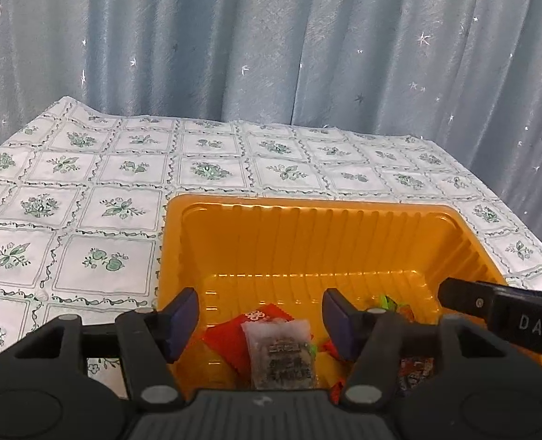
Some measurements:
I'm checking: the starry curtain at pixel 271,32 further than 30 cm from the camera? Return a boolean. true
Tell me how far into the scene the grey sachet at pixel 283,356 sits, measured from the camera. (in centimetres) The camera is 20.0 cm from the grey sachet at pixel 283,356.
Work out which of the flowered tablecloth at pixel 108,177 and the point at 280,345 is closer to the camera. The nearer one is the point at 280,345.
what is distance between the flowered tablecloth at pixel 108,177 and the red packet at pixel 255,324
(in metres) 0.281 m or so.
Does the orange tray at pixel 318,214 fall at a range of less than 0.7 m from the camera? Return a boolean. true
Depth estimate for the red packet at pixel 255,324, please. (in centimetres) The depth is 21.4 cm.
